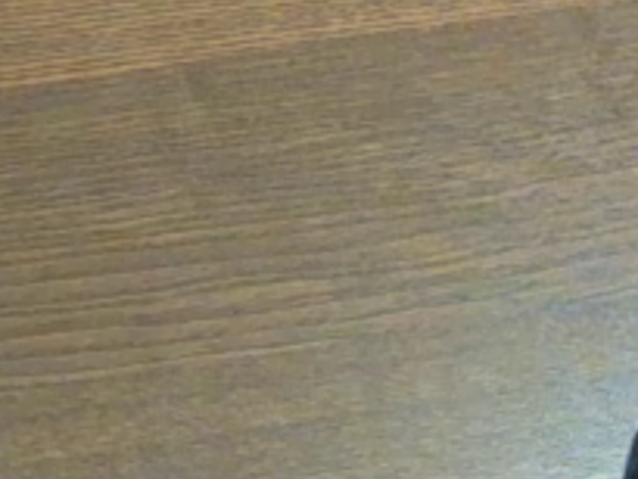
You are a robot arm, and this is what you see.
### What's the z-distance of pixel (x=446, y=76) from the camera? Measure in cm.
37.8 centimeters

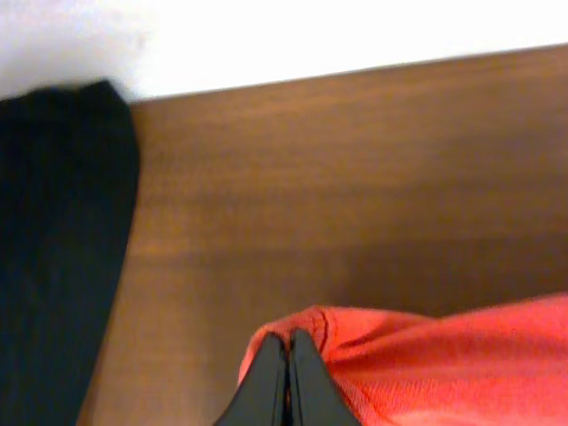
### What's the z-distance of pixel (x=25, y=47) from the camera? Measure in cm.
30.8 centimeters

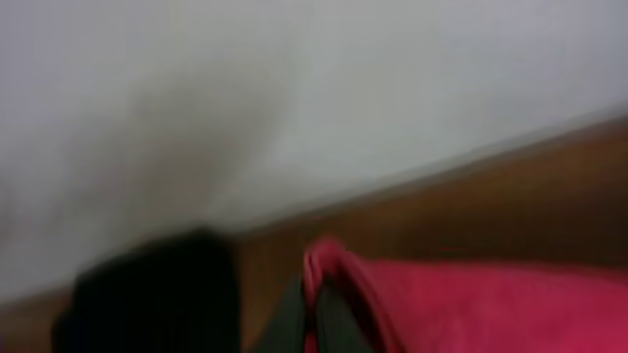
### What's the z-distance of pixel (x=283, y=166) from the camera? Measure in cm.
23.1 centimeters

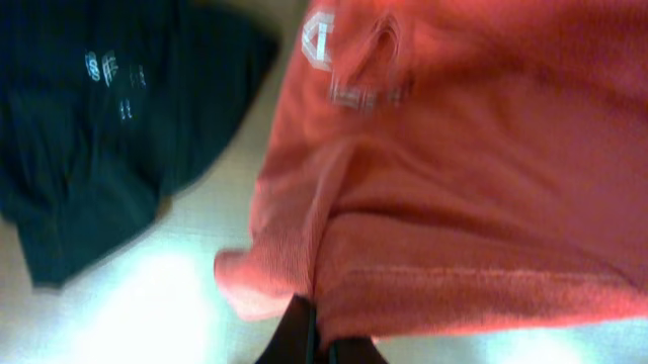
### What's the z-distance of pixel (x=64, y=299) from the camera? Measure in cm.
38.0 centimeters

